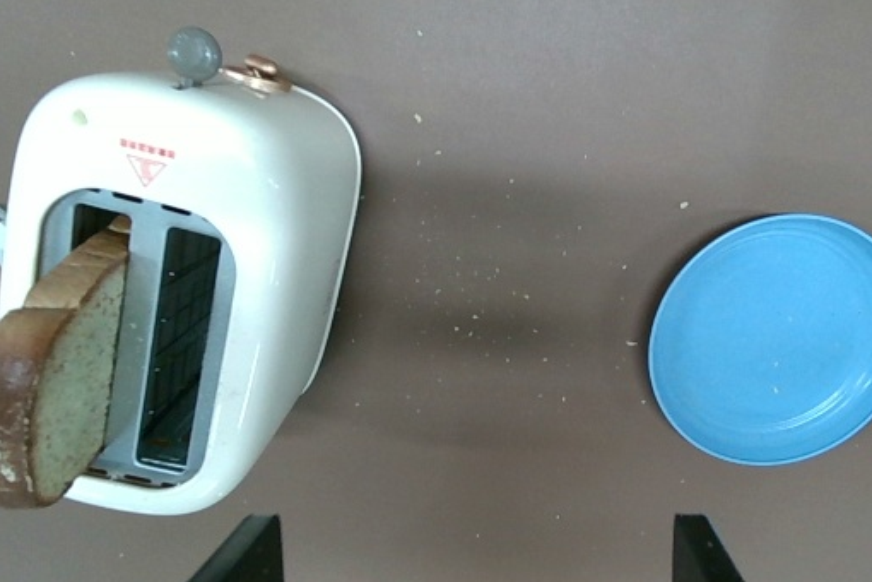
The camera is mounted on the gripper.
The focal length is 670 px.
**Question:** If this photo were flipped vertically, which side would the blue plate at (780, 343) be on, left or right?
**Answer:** right

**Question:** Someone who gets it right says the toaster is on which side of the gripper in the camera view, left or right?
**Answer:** left

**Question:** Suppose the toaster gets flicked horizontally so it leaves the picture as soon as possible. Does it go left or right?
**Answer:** left

